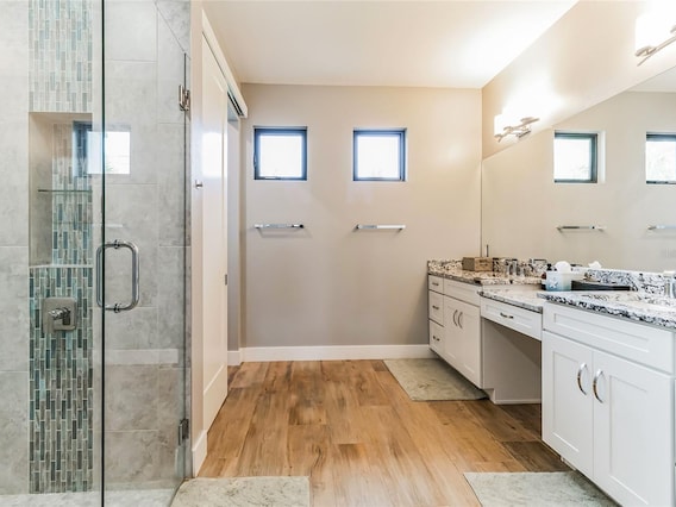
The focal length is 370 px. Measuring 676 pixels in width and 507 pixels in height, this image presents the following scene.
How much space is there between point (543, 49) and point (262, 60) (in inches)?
87.8

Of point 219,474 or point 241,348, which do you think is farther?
point 241,348

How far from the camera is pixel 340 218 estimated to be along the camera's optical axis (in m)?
3.59

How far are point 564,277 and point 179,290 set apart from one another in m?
2.18

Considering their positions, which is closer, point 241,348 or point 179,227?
point 179,227

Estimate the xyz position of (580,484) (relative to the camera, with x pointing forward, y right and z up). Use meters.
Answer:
(1.76, 1.13, -1.08)

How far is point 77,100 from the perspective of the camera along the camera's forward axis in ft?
4.94

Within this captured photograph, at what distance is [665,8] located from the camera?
1961 millimetres

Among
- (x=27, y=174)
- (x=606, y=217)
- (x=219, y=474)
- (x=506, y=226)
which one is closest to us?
(x=27, y=174)

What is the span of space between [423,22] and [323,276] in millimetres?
2226

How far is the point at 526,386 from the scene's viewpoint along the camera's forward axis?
2694 millimetres

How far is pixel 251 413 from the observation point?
8.04ft

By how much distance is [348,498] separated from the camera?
1.64 meters

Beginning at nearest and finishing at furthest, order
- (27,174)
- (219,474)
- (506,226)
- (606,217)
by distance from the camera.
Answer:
(27,174)
(219,474)
(606,217)
(506,226)

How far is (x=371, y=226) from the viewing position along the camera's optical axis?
11.7 feet

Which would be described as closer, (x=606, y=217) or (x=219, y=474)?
(x=219, y=474)

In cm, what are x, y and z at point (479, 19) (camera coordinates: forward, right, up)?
(263, 99, 165)

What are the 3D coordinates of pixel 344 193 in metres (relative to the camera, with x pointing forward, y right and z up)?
(3.59, 0.06, 0.59)

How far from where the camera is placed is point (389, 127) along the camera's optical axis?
12.0 feet

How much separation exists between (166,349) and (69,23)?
146 cm

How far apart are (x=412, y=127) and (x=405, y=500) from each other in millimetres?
3129

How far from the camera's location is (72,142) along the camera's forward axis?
4.84 ft

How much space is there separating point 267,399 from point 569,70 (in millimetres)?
3191
